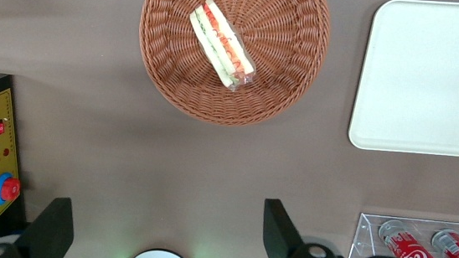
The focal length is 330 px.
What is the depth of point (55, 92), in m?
0.608
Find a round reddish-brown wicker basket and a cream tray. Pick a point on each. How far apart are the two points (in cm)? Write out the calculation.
Round reddish-brown wicker basket: pixel (285, 2), depth ≈ 52.2 cm
Cream tray: pixel (415, 78), depth ≈ 55.7 cm
Offset in the image plane ≈ 26.3 cm
Depth offset = 55.7 - 52.2 = 3.5 cm
Total distance = √(offset in the image plane² + depth offset²) = √(26.3² + 3.5²) = 26.5 cm
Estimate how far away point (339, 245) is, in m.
0.673
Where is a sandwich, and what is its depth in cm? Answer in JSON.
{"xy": [221, 44], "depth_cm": 47.1}
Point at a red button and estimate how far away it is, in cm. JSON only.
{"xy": [10, 189], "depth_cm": 59.5}
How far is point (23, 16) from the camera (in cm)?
56.8
